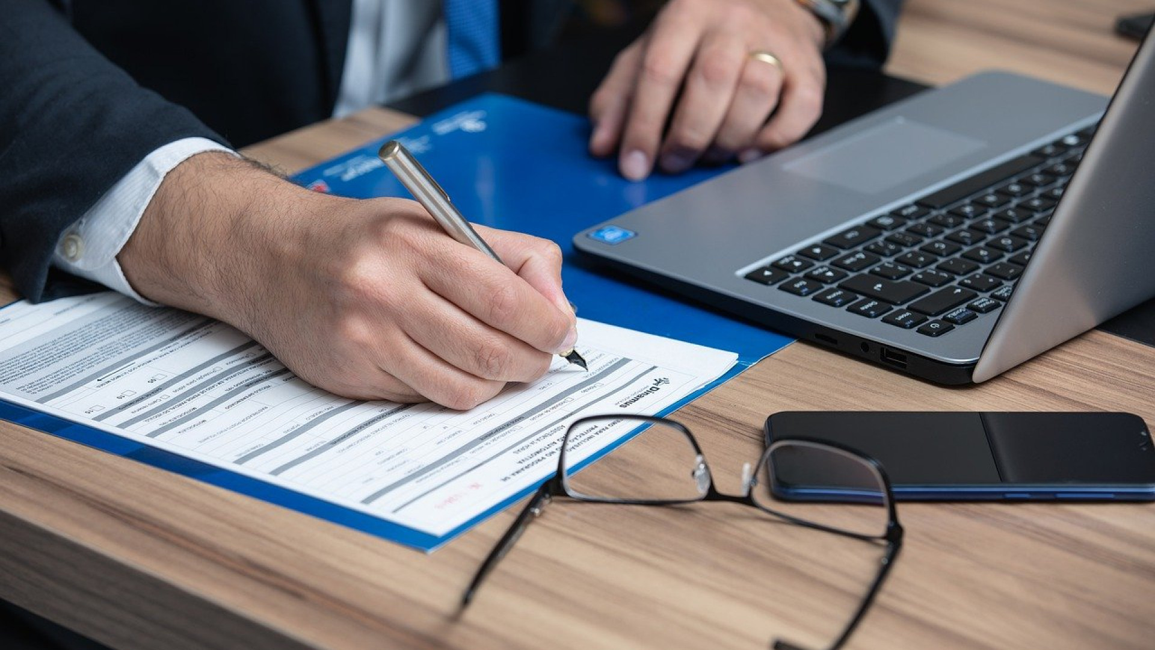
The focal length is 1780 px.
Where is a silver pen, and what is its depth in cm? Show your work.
Location: (441, 207)
Edge pixels: (384, 145), (587, 369)
Apparent size = sqrt((587 - 384)**2 + (369 - 145)**2) = 302 px
Actual size ~ 11.6 cm
Depth = focal length * actual size / apparent size = 1780 * 11.6 / 302 = 68.4 cm
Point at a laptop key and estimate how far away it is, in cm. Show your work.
Location: (979, 182)
Edge pixels: (920, 204), (1039, 157)
Apparent size = sqrt((1039 - 920)**2 + (204 - 157)**2) = 128 px
Actual size ~ 6.2 cm
Depth = focal length * actual size / apparent size = 1780 * 6.2 / 128 = 86.2 cm
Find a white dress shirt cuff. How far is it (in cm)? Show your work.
Location: (121, 216)
Edge pixels: (75, 274), (188, 138)
Apparent size = sqrt((188 - 75)**2 + (274 - 138)**2) = 177 px
Actual size ~ 7.8 cm
Depth = focal length * actual size / apparent size = 1780 * 7.8 / 177 = 78.4 cm
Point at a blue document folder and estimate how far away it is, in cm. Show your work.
Location: (547, 201)
Edge pixels: (408, 129), (789, 340)
Apparent size = sqrt((789 - 408)**2 + (340 - 129)**2) = 436 px
Actual size ~ 22.3 cm
Depth = focal length * actual size / apparent size = 1780 * 22.3 / 436 = 91.0 cm
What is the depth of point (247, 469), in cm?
66.3
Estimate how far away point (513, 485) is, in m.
0.652
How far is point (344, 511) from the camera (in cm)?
63.9
